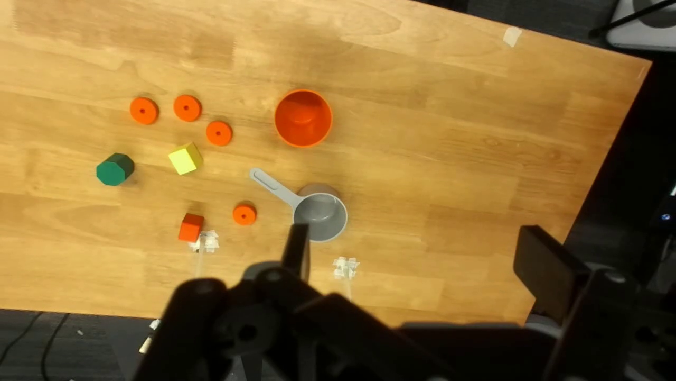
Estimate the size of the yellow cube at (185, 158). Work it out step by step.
Physical span ~ 4.0 cm
Edges: (173, 165), (198, 152)
Apparent span = sqrt((198 - 173)**2 + (165 - 152)**2) = 28 px
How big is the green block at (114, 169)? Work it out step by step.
Physical span ~ 5.1 cm
Edges: (102, 182), (128, 156)
Apparent span = sqrt((128 - 102)**2 + (182 - 156)**2) = 37 px
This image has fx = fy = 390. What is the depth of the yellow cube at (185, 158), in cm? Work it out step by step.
Depth = focal length * physical span / apparent span = 390 * 4.0 / 28 = 55.7 cm
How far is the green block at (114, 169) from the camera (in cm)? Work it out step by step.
Depth = focal length * physical span / apparent span = 390 * 5.1 / 37 = 53.8 cm
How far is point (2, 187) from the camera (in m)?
0.574
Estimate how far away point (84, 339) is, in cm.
156.6
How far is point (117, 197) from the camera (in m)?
0.603
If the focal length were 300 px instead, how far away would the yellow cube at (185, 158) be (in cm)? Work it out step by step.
Depth = focal length * physical span / apparent span = 300 * 4.0 / 28 = 42.9 cm
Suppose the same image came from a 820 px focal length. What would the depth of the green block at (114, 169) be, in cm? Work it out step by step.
Depth = focal length * physical span / apparent span = 820 * 5.1 / 37 = 113.0 cm
